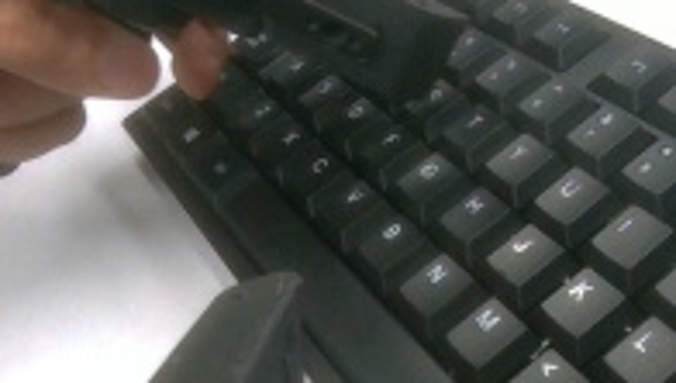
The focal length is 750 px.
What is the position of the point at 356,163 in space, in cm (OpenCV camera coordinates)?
(0.6, -0.7, 21.4)

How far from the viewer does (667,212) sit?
161mm

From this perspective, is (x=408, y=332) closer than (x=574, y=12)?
Yes

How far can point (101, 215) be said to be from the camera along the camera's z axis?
0.269 metres

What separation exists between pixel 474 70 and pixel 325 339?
0.092 metres

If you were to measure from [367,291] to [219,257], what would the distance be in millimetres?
53

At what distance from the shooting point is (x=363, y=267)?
186 mm

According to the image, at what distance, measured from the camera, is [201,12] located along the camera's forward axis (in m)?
0.167

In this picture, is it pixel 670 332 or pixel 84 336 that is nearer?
pixel 670 332

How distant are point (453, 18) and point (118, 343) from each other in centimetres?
13.3

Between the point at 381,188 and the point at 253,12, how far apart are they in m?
0.058

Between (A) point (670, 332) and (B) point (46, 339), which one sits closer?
(A) point (670, 332)

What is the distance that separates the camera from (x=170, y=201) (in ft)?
0.857

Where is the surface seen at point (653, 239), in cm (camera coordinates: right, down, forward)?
(6.8, 1.0, 15.4)

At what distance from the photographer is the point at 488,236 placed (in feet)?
0.573

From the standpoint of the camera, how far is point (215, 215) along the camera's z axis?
226 millimetres

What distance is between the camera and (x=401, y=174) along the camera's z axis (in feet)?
0.669

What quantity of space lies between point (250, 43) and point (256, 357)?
204 millimetres

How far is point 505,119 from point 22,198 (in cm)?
18.7

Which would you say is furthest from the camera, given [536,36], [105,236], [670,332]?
[105,236]

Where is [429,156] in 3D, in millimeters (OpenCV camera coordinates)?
(25, -9, 202)

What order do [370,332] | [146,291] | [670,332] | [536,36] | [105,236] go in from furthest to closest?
[105,236] > [146,291] > [536,36] > [370,332] > [670,332]

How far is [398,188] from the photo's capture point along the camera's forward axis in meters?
0.196
